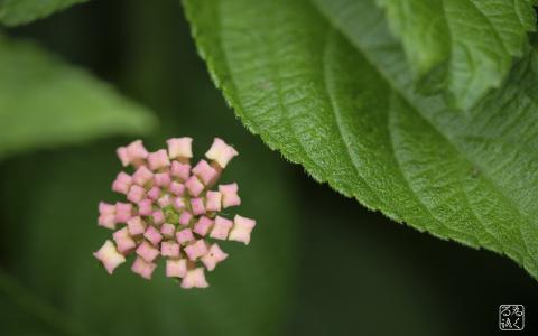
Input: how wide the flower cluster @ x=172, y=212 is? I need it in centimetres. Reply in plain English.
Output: The estimated width of the flower cluster @ x=172, y=212 is 2.5 centimetres.
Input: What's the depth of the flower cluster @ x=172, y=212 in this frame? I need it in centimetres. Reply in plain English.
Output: The flower cluster @ x=172, y=212 lies at roughly 17.7 centimetres from the camera.
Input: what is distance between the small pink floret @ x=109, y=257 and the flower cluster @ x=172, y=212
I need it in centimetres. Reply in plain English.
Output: Measured in 3D, the distance from the small pink floret @ x=109, y=257 to the flower cluster @ x=172, y=212 is 1.1 centimetres.
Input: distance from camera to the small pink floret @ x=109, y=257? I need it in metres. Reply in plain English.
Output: The depth of the small pink floret @ x=109, y=257 is 0.177 metres.
